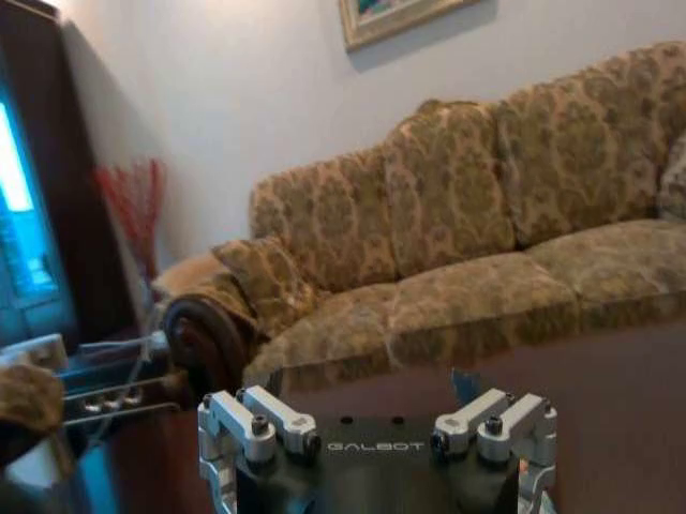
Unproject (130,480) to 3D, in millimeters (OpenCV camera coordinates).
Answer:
(-393, 298, 632)

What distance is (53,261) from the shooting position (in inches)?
79.55

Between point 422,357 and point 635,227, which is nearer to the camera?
point 422,357

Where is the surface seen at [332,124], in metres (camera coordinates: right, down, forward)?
(-0.071, -0.589, 1.977)

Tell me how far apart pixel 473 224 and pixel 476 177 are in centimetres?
16.2

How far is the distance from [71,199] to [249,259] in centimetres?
151.0

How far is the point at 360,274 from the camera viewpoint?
65.49 inches

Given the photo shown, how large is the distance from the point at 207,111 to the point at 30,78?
1.00 m

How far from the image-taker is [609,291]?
0.94 metres

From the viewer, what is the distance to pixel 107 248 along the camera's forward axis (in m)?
2.34

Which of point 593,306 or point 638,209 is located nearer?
point 593,306

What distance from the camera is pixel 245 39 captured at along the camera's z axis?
79.70 inches

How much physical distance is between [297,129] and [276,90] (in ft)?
0.69

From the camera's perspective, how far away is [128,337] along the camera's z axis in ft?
6.22

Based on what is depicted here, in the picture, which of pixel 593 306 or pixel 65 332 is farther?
pixel 65 332

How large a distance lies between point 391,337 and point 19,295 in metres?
2.45

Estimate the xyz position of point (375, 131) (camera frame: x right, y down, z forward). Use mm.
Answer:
(168, -548, 1931)

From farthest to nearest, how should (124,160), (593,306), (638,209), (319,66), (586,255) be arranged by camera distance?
(124,160)
(319,66)
(638,209)
(586,255)
(593,306)

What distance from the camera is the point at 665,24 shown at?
1586 millimetres

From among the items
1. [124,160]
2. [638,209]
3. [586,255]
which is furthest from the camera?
[124,160]

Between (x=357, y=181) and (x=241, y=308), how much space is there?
727 mm

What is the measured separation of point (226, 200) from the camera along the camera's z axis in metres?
2.18

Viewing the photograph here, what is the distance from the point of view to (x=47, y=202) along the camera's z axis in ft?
6.57
